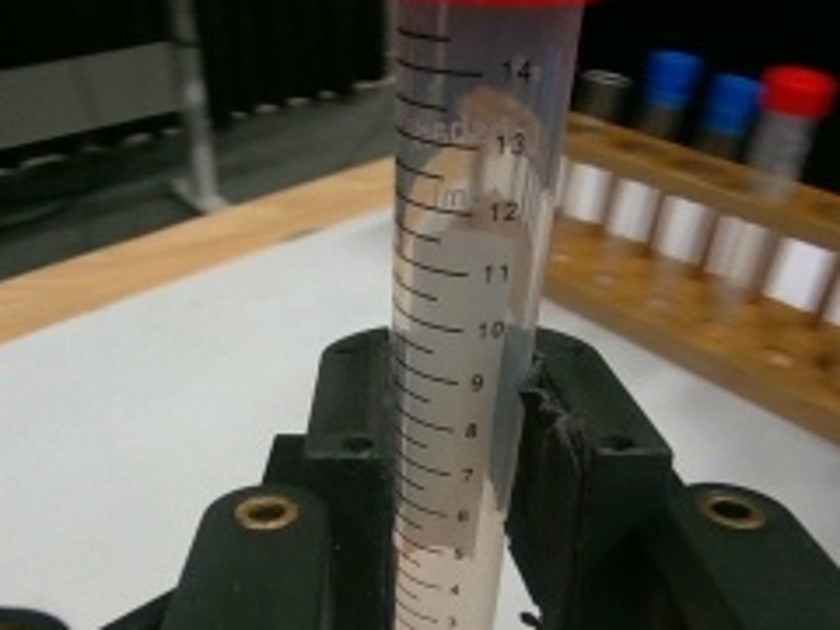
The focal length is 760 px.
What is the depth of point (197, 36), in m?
2.147
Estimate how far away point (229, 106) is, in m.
2.313
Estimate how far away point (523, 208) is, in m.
0.070
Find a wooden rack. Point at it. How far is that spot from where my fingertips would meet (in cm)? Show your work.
Where the fingertips would meet: at (451, 413), depth ≈ 11.2 cm
Wooden rack: at (817, 369), depth ≈ 33.1 cm
Ahead = object depth - fingertip depth = 33.1 - 11.2 = 21.9 cm
Right of the fingertips ≈ 18.2 cm
Down from the fingertips ≈ -0.6 cm
Total distance = √(ahead² + right² + down²) = √(21.9² + 18.2² + (-0.6)²) = 28.5 cm
